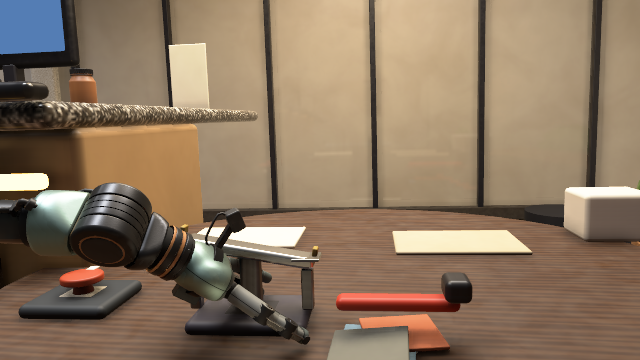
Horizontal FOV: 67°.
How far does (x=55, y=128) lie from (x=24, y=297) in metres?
0.30

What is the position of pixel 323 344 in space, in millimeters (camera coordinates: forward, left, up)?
(588, -4, -201)

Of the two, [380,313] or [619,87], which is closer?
[380,313]

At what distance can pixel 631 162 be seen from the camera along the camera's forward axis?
304.1 centimetres

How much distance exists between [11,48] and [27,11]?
167 millimetres

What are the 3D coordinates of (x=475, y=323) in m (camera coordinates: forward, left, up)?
(0.633, -0.204, -0.188)

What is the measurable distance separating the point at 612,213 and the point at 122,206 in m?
0.94

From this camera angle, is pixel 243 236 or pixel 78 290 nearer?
pixel 78 290

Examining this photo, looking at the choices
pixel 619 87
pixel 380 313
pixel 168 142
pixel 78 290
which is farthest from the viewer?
pixel 619 87

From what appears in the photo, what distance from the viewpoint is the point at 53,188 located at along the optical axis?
92.4 cm

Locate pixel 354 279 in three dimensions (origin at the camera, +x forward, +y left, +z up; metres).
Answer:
(0.820, -0.059, -0.169)

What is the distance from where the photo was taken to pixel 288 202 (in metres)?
3.31

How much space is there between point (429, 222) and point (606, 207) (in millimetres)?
398

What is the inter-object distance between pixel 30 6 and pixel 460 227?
1.89 metres

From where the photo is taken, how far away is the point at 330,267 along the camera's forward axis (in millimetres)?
890

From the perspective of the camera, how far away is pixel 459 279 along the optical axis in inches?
22.35

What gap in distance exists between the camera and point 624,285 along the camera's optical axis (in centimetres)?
75.1

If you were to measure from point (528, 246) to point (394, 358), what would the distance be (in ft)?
1.93

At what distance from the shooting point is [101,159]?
3.216ft

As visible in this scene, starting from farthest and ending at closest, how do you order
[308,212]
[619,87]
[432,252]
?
[619,87]
[308,212]
[432,252]

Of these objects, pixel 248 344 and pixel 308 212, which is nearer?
pixel 248 344

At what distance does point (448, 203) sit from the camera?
3.20 metres

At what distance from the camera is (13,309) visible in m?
0.73
